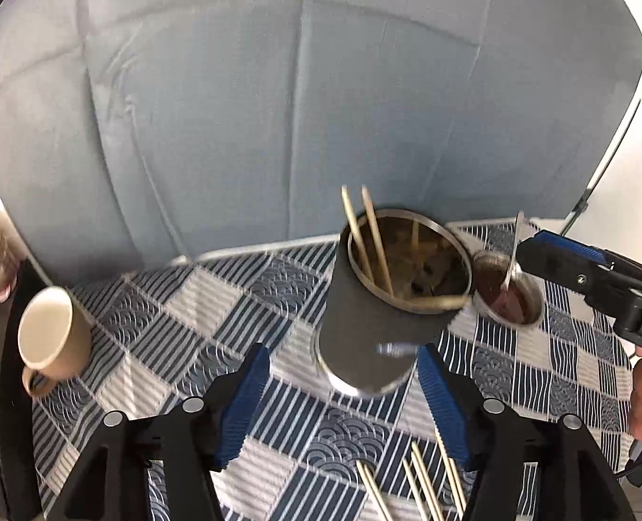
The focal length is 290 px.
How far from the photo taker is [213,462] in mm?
60

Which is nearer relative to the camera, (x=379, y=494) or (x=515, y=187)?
(x=379, y=494)

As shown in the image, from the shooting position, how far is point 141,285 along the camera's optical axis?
337 mm

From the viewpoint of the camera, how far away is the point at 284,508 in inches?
7.69

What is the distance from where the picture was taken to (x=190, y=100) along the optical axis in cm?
21.9

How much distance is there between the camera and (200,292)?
345 mm

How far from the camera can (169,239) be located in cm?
33.3

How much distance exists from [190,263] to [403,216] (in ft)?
0.932

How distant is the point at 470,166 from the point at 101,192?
0.491m

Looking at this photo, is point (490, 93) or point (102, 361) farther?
point (490, 93)

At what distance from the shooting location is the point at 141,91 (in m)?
0.193

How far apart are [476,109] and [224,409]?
40.4 centimetres

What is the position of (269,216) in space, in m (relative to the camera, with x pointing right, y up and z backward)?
(-0.065, 0.056, -0.361)

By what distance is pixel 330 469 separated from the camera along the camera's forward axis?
22.8 centimetres

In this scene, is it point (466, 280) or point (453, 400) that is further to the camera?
point (466, 280)

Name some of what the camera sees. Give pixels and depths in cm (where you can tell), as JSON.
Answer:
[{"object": "dark metal utensil cup", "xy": [381, 317], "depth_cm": 18.2}, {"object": "grey-blue cushioned panel", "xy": [296, 109], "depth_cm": 25.9}, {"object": "beige mug", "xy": [52, 338]}]

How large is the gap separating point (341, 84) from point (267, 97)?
7.2 centimetres

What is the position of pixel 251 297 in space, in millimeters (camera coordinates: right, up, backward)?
(-86, -45, -350)
